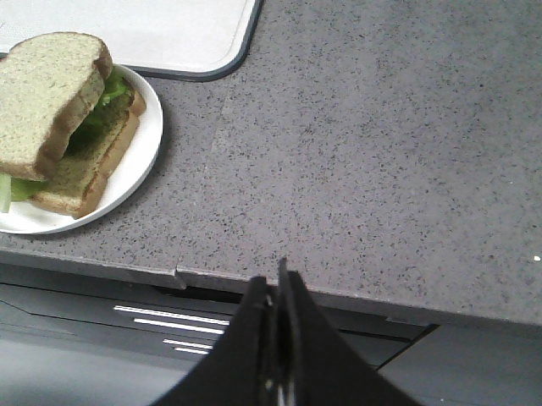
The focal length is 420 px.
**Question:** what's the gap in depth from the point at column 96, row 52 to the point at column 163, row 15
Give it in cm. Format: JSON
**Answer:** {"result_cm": 12}

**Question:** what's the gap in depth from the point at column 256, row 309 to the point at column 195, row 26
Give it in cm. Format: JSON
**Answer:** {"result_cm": 35}

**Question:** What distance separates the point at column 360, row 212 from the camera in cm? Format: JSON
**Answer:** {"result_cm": 33}

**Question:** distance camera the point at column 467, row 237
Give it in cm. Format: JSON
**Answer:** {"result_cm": 31}

